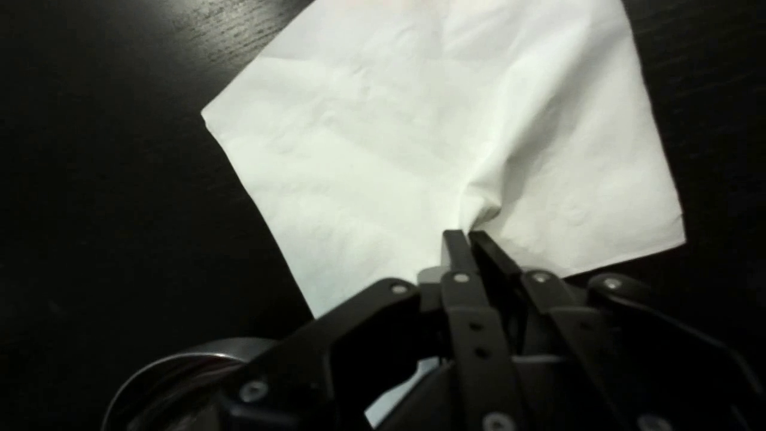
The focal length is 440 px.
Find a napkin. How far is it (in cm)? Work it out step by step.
Position in the image: (423, 117)
Edge pixels: (235, 170), (649, 105)
Apparent size = sqrt((649 - 235)**2 + (170 - 105)**2) = 419 px
Physical size ~ 17.5 cm
Depth = focal length * physical size / apparent size = 440 * 17.5 / 419 = 18.4 cm
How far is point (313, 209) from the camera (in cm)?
19.9
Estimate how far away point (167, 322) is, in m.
0.24
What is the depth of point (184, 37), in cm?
20.6
